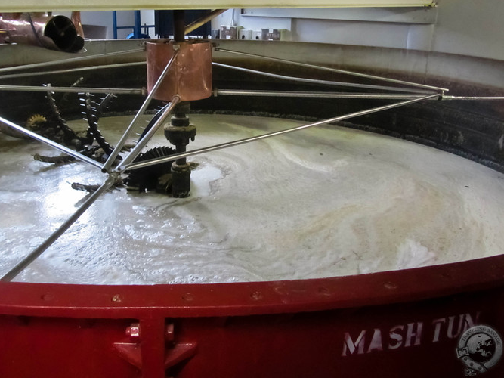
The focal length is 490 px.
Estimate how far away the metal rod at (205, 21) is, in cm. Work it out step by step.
Edge pixels: (184, 33), (224, 8)
Physical size ~ 24.9 cm
Size in pixels = sqrt((224 - 184)**2 + (33 - 8)**2) = 47 px
Distance from the camera = focal length * physical size / size in pixels = 490 * 24.9 / 47 = 259.6 cm
